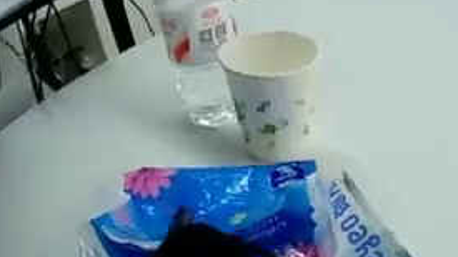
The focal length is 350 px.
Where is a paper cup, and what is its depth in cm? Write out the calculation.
Position in the image: (272, 129)
Edge pixels: (232, 95), (313, 95)
Apparent span = 313 - 232 = 81 px
Real span ~ 5.4 cm
Distance = focal length * real span / apparent span = 350 * 5.4 / 81 = 23.3 cm
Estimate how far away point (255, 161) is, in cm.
27.3
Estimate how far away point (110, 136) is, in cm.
32.3
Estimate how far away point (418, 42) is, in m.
0.405
